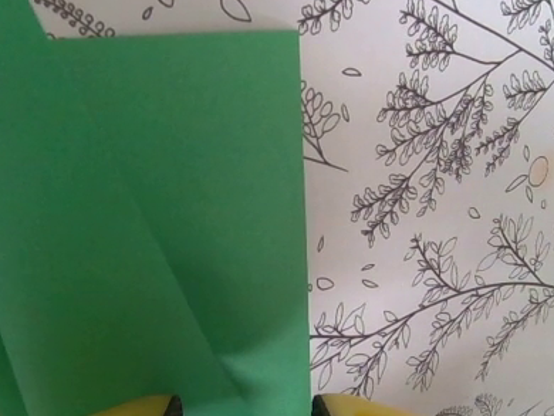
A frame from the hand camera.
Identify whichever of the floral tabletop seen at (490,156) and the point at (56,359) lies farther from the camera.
The floral tabletop seen at (490,156)
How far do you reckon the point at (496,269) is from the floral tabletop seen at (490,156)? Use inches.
About 1.4 in
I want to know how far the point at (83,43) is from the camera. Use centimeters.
About 8.0 cm
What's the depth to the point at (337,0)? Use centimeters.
About 10.6 cm
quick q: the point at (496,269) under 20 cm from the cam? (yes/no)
Yes
